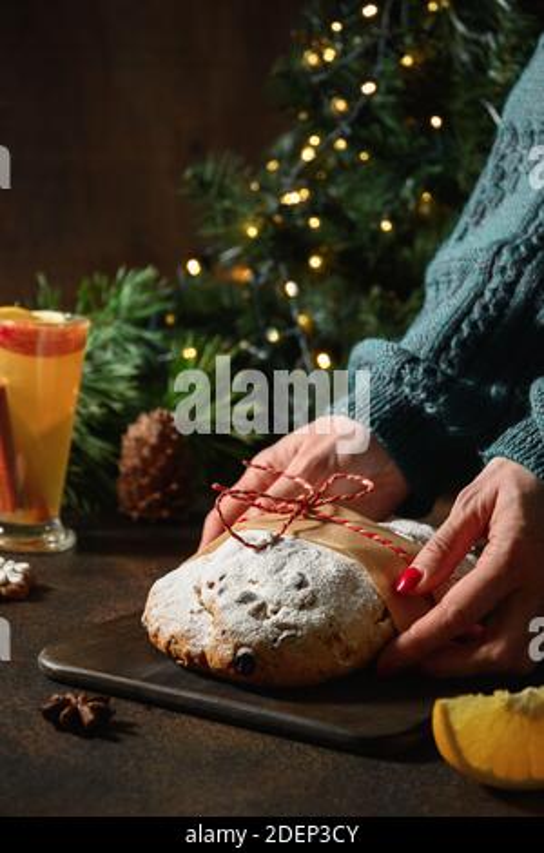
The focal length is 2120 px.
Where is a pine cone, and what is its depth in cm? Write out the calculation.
Position in the image: (155, 469)
Opposite edges: (155, 411), (155, 519)
Size in pixels = 519 - 411 = 108 px
Actual size: about 7.0 cm
Depth = focal length * actual size / size in pixels = 2120 * 7.0 / 108 = 137.4 cm
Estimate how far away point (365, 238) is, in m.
1.537
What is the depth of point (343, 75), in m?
1.522
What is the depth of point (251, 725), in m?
0.973
